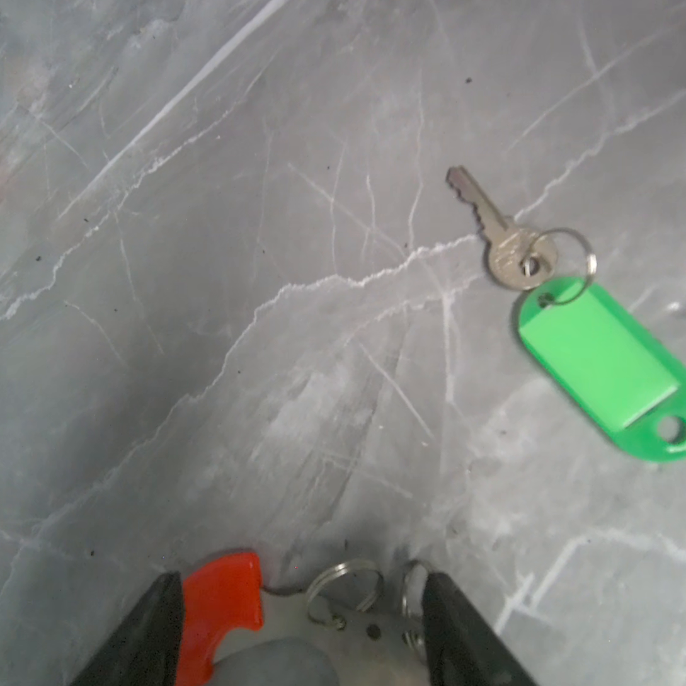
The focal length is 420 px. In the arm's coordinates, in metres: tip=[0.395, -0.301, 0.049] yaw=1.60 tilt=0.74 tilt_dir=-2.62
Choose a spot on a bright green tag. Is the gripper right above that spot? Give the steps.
Bright green tag: at (602, 361)
Spot straight below the gripper: (345, 562)
Error right in the image ≈ 0.068 m
Error up in the image ≈ 0.051 m
Image right, in the arm's axes = (cos(yaw), sin(yaw)) = (cos(1.60), sin(1.60)) = (-0.029, 1.000)
Image up, in the arm's axes = (-sin(yaw), cos(yaw)) = (-1.000, -0.029)
Move = error right × image right + error up × image up = 0.068 × (-0.029, 1.000) + 0.051 × (-1.000, -0.029) = (-0.053, 0.067) m
New position = tip + move = (0.395, -0.301) + (-0.053, 0.067) = (0.342, -0.234) m
Length of the move = √((-0.053)² + 0.067²) = 0.085 m
Lined up (within 0.02 m)? 0.085 ≥ 0.02, so no
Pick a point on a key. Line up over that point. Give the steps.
Key: at (520, 256)
Spot straight below the gripper: (345, 562)
Error right in the image ≈ 0.052 m
Error up in the image ≈ 0.079 m
Image right, in the arm's axes = (cos(yaw), sin(yaw)) = (cos(1.60), sin(1.60)) = (-0.029, 1.000)
Image up, in the arm's axes = (-sin(yaw), cos(yaw)) = (-1.000, -0.029)
Move = error right × image right + error up × image up = 0.052 × (-0.029, 1.000) + 0.079 × (-1.000, -0.029) = (-0.081, 0.050) m
New position = tip + move = (0.395, -0.301) + (-0.081, 0.050) = (0.314, -0.251) m
Length of the move = √((-0.081)² + 0.050²) = 0.095 m
Lined up already (within 0.02 m)? 0.095 ≥ 0.02, so no
